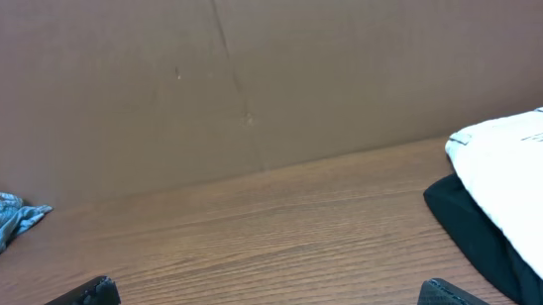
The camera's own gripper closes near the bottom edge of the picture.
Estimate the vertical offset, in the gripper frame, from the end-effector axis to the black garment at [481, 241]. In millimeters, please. Down 123 mm
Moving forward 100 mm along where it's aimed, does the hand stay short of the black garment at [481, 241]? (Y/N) Y
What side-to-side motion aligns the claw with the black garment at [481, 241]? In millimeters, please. Right 216 mm
